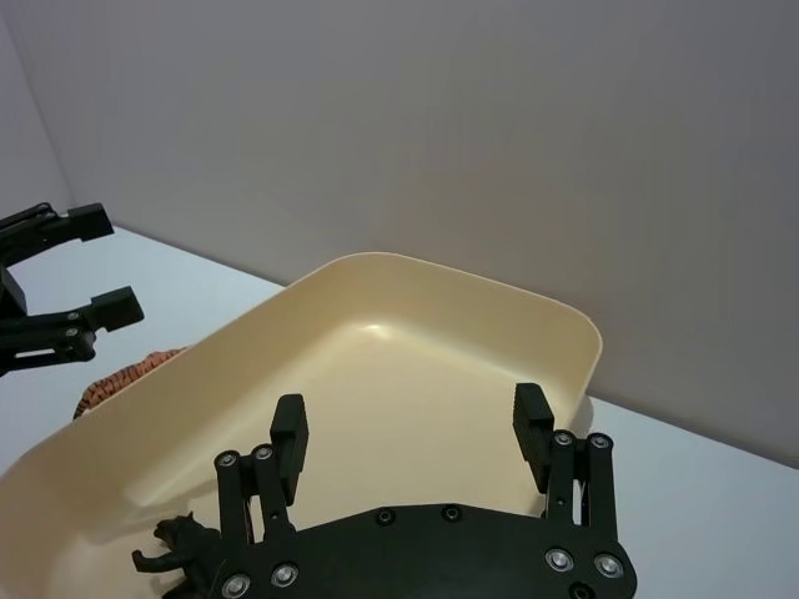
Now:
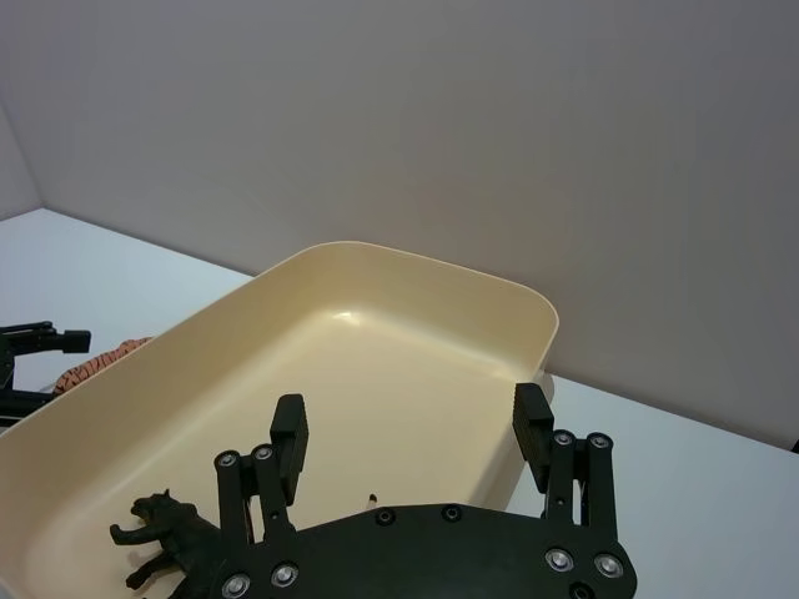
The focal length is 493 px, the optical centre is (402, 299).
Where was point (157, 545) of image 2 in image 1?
[180, 573]
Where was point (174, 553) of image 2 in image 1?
[196, 582]
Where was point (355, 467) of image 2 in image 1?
[384, 492]
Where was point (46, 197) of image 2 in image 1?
[79, 201]
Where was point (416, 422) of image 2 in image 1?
[448, 445]
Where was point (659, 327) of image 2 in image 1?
[712, 352]
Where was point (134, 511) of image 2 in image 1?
[157, 533]
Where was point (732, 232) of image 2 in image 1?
out of view
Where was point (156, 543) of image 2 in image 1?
[179, 570]
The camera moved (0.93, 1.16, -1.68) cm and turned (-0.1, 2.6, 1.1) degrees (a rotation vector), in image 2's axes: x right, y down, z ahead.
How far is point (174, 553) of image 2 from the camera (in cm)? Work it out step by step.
Same point in image 1: (196, 582)
Lens distortion: small
With the camera's turn undone = (196, 582) rotated by (0.1, -2.6, -1.1) degrees = (175, 591)
Disparity in y = 591 - 553 = 38 px
Pixels from centre = 591 - 299 = 292 px
Depth = (focal length * move down - pixels from centre * move ahead) / disparity = (493 * 1.16 - 292 * (-1.68)) / 38 = (571.88 - (-490.56)) / 38 = 1062.44 / 38 = 28.0 cm
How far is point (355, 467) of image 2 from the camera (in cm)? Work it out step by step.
Same point in image 1: (384, 492)
Lens distortion: small
With the camera's turn undone = (384, 492) rotated by (0.1, -2.6, -1.1) degrees = (365, 492)
Disparity in y = 492 - 467 = 25 px
Pixels from centre = 492 - 299 = 193 px
Depth = (focal length * move down - pixels from centre * move ahead) / disparity = (493 * 1.16 - 193 * (-1.68)) / 25 = (571.88 - (-324.24)) / 25 = 896.12 / 25 = 35.8 cm
